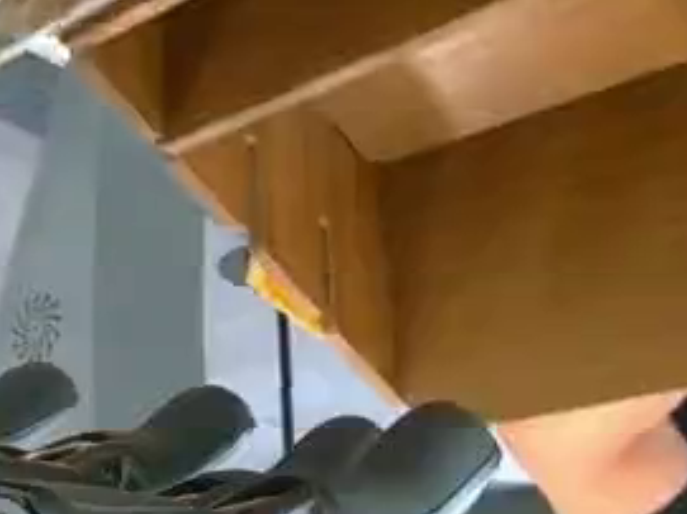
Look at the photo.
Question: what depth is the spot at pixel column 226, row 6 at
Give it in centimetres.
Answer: ~19.4 cm

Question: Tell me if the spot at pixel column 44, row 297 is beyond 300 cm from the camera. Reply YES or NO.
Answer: NO

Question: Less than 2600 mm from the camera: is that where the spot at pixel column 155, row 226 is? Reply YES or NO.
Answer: YES

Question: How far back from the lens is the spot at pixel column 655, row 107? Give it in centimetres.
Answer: ~22.9 cm

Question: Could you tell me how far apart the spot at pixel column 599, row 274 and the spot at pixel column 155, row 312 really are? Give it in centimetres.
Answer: ~122.9 cm

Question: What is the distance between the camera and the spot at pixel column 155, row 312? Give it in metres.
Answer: ~1.415 m

